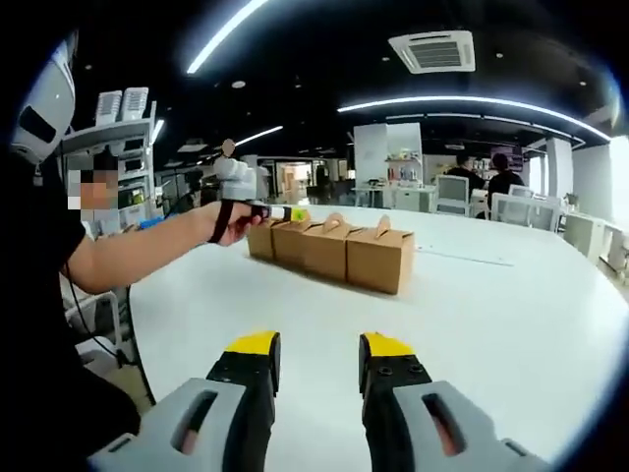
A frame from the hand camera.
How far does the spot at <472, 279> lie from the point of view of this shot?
319 mm
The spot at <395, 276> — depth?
306 mm
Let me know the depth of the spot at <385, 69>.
2203 mm
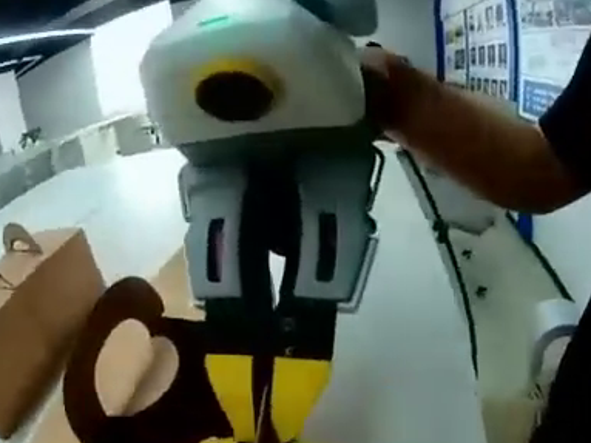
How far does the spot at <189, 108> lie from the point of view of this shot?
91 mm
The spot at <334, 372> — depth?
211 mm
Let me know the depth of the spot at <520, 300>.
1393 mm
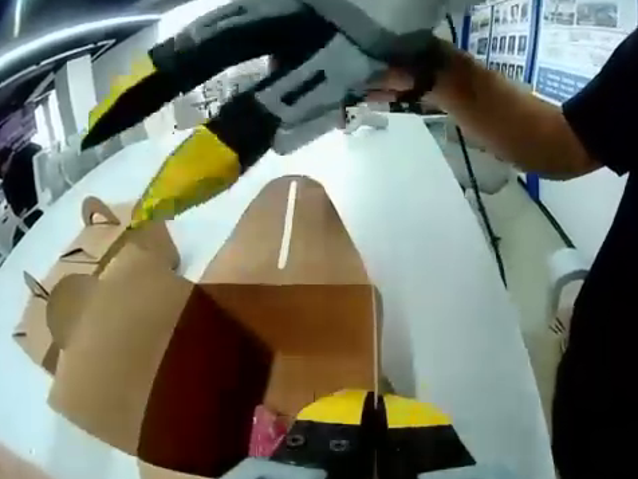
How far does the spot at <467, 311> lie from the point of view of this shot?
211 mm
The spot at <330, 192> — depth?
394 mm
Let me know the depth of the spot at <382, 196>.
374 mm
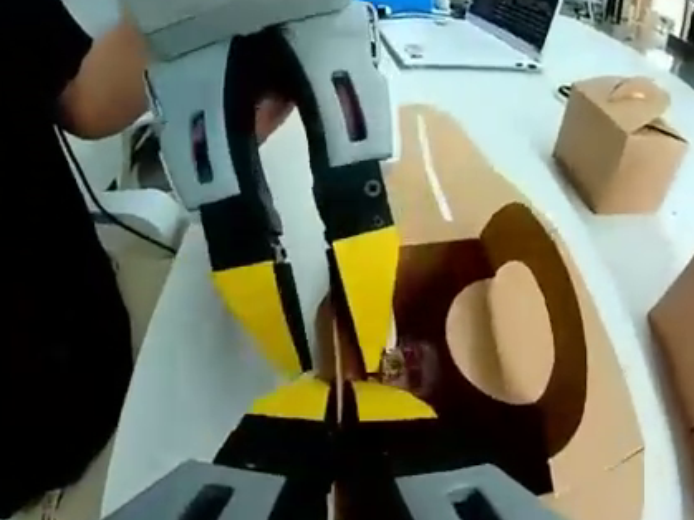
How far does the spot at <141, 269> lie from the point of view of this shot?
407 mm
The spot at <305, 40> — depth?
101 mm
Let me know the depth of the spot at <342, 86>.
105 mm
